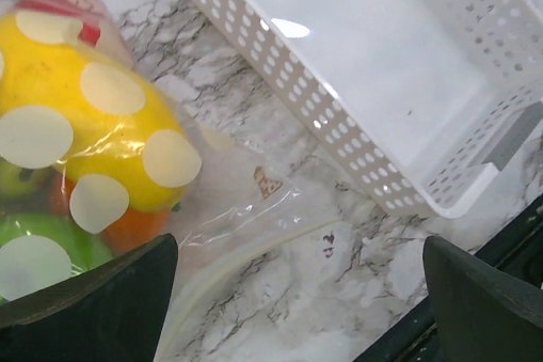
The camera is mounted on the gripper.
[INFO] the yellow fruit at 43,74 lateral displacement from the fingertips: 0.116 m left
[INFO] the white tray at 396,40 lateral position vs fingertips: 0.082 m right
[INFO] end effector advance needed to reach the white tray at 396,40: 0.290 m
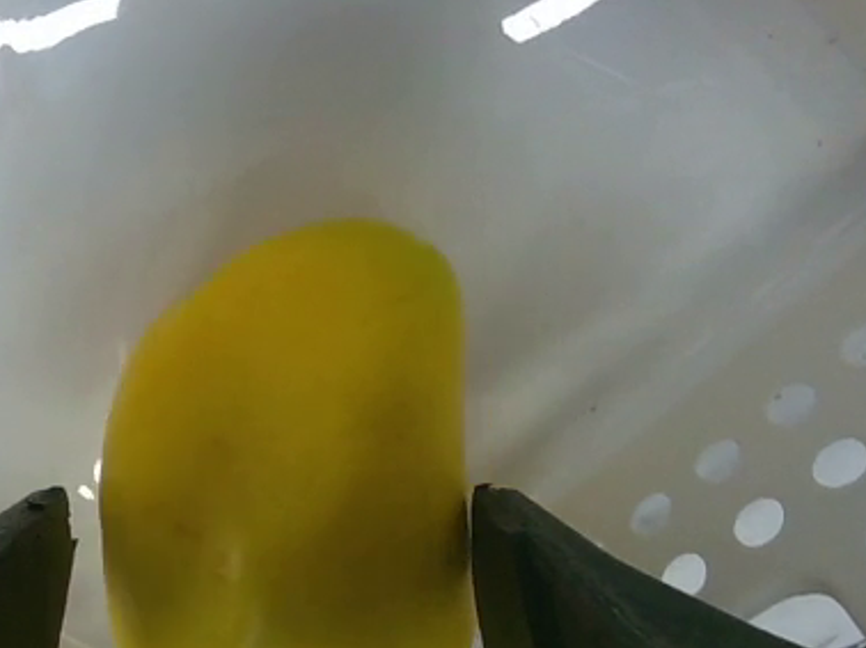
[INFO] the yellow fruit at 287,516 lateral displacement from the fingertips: 0.002 m right
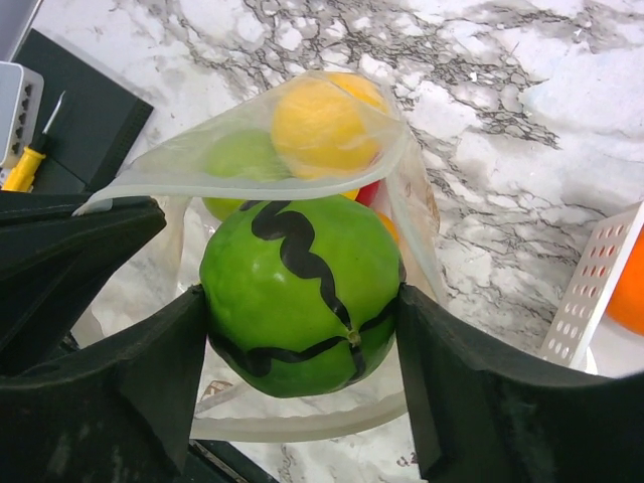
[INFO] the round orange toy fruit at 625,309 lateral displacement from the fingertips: 0.200 m right
